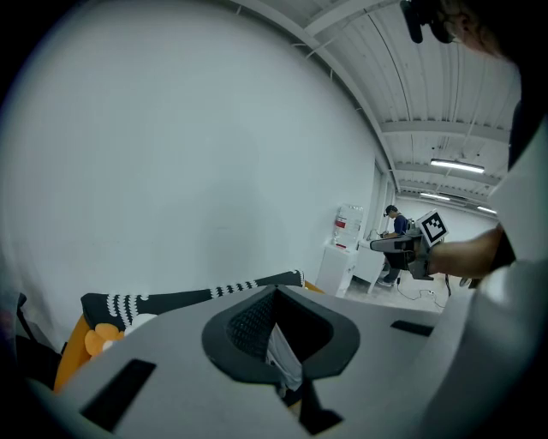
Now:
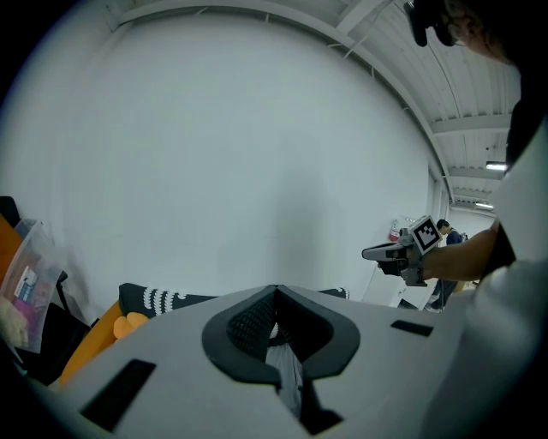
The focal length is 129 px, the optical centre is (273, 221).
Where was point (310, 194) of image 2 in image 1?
[259, 187]
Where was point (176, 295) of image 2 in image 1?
[139, 297]
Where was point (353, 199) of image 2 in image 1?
[299, 190]
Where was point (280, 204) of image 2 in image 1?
[231, 197]
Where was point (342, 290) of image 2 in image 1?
[297, 272]
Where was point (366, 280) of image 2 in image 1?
[317, 262]
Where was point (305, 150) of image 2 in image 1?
[254, 146]
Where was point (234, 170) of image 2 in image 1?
[184, 165]
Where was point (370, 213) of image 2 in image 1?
[316, 202]
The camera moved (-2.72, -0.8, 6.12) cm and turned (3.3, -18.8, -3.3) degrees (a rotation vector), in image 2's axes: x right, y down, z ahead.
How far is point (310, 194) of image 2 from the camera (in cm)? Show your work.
In image 1: (259, 187)
Lens distortion: small
With the camera's turn undone = (259, 187) rotated by (-3.3, 18.8, 3.3) degrees = (304, 195)
Parallax in x = 304 - 310 = -6 px, too small to triangulate
Depth by eye: about 68.0 cm
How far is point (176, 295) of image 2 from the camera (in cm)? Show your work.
In image 1: (139, 297)
Lens distortion: too large to triangulate
Depth by eye: about 53.2 cm
